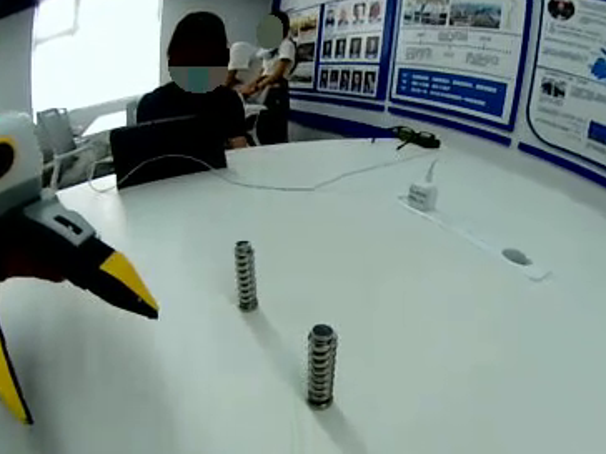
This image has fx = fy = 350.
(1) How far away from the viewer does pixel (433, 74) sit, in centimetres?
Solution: Close to 236.5 cm.
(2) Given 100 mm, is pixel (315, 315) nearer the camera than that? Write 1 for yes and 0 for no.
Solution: 0
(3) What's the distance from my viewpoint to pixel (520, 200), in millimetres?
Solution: 619 mm from the camera.
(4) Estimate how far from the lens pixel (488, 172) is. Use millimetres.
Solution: 828 mm.
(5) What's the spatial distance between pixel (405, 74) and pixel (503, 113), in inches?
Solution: Approximately 37.5 in.
